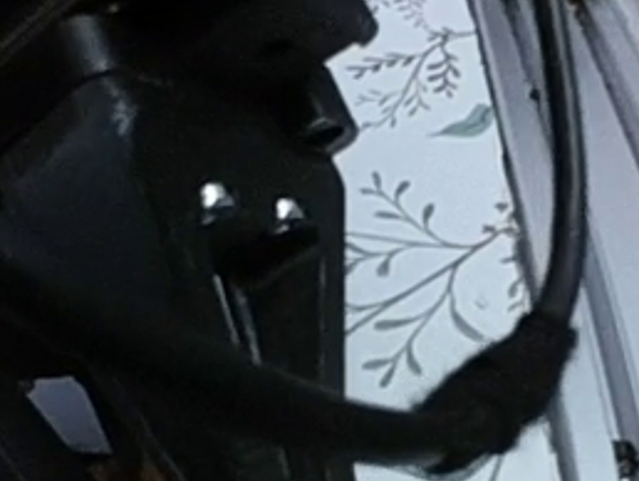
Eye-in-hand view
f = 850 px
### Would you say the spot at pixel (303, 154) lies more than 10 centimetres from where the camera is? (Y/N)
Y

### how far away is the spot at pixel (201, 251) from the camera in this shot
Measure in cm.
I'd estimate 10.2 centimetres.

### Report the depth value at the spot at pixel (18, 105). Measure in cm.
It's roughly 10.0 centimetres from the lens.

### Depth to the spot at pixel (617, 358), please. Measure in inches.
About 7.3 inches from the camera.

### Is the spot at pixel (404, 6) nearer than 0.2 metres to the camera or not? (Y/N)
N

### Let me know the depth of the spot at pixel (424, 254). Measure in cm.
Estimated at 20.9 centimetres.

